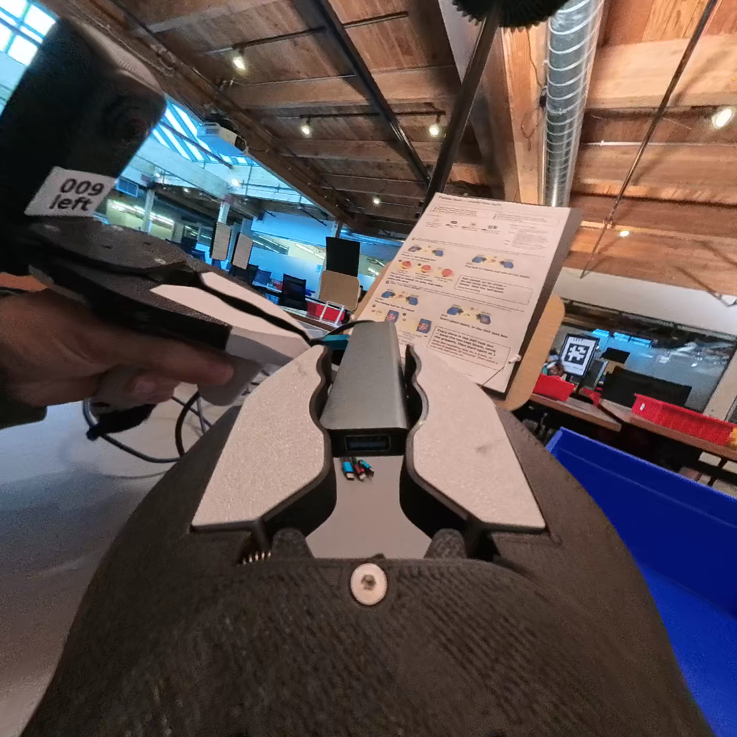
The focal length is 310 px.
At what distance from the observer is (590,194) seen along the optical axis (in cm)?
452.8

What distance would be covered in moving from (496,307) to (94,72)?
0.523 meters

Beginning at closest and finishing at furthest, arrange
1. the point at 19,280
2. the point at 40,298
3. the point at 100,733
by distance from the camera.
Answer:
the point at 100,733
the point at 40,298
the point at 19,280

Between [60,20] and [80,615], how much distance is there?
19.4 cm

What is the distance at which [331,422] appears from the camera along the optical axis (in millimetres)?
93

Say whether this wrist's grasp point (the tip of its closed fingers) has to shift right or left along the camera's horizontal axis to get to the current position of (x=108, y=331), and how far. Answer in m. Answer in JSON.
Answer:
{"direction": "left", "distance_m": 0.131}

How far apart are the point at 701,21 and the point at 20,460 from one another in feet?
10.668

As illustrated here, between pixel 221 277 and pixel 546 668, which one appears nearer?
pixel 546 668

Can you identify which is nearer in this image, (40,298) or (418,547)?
(40,298)

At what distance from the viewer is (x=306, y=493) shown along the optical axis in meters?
0.068

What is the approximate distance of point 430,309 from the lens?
558 millimetres

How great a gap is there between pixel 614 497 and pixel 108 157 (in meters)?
0.503

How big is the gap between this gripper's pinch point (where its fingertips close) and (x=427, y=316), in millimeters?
430

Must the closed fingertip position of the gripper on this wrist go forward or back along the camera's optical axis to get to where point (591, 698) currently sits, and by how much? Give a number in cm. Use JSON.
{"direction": "back", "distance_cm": 10.5}

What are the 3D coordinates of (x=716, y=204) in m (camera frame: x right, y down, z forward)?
(4.464, -2.113, 3.971)

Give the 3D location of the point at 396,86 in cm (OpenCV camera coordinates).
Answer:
(31.3, -313.0, 343.3)

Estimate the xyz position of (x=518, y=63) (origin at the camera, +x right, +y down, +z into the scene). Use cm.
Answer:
(109.3, -222.7, 225.5)

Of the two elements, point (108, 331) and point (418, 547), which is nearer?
point (108, 331)

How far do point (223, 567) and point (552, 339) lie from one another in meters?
0.537

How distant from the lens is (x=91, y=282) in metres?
0.133

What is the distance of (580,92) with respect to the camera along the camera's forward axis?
211.9cm

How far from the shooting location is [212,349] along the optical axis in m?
0.170

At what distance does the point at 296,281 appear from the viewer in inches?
185.65

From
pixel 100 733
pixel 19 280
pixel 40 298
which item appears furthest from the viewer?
pixel 19 280

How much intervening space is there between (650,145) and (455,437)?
4.958 m

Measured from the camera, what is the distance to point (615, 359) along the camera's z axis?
4.674m

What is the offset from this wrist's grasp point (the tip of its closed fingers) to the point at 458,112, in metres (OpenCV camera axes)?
(0.266, -0.749, 0.769)
